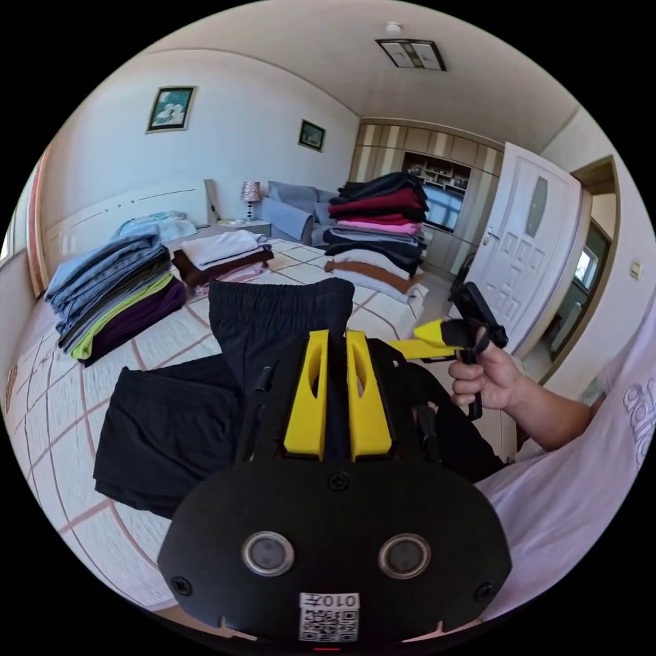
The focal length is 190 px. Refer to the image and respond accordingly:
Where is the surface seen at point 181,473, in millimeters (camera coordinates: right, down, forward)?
(-234, 220, 199)

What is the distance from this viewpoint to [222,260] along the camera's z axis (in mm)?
611

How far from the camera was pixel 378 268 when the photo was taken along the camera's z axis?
78.4 cm

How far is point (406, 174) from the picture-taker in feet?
1.66

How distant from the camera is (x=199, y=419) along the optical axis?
0.28 meters

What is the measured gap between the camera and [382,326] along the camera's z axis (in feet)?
2.10

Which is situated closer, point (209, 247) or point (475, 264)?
point (209, 247)

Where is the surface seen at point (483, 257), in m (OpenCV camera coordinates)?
(1.763, -0.887, 1.667)

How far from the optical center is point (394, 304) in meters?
0.78

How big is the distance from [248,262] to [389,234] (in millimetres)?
573

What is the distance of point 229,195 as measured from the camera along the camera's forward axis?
6.616ft

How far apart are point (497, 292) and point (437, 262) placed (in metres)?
2.59

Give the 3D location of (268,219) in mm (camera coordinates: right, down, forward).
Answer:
(-883, -1663, 2404)

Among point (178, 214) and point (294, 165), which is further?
point (294, 165)

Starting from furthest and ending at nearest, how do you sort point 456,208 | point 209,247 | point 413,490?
1. point 456,208
2. point 209,247
3. point 413,490

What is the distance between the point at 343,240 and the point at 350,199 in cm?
17.8

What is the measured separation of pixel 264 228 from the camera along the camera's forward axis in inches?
92.39

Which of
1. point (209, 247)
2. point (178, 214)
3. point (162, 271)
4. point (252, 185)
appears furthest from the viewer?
point (252, 185)

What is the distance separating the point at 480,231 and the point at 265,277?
169.62 inches

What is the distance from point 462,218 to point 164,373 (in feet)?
15.73

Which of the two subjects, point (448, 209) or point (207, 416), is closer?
point (207, 416)

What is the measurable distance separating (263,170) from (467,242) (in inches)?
159.74

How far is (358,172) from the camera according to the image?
3.44 metres
